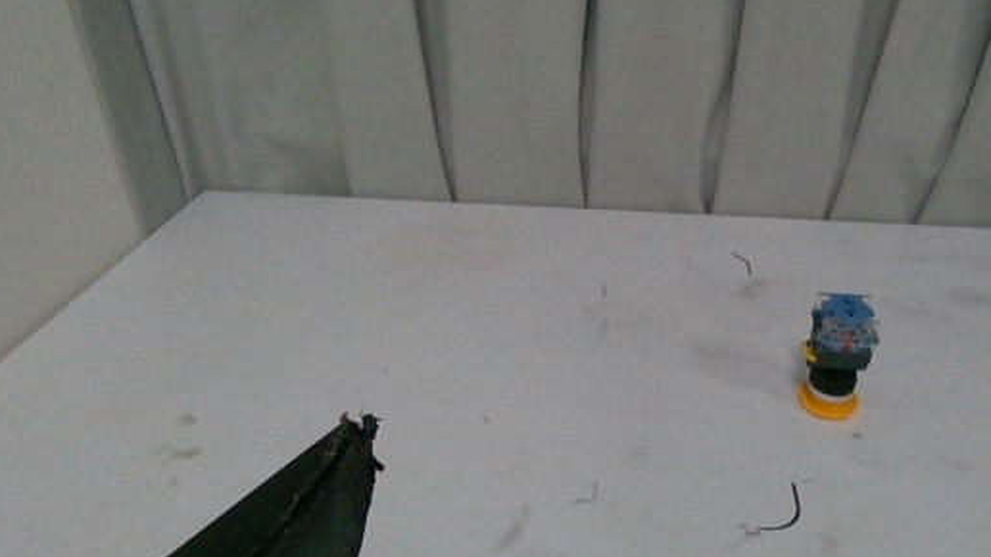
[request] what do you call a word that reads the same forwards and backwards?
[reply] it's called a palindrome.
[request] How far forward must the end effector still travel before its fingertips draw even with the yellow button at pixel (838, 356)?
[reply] 293 mm more.
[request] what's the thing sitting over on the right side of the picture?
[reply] it looks like an electrical push button switch standing upside down, with a blue top and a yellow base.
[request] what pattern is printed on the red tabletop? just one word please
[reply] white
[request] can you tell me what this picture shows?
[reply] a mostly bare, slightly scuffed white surface with a small switch-like part on it, a worn dark gripper tip poking in from below, and pale pleated fabric behind.
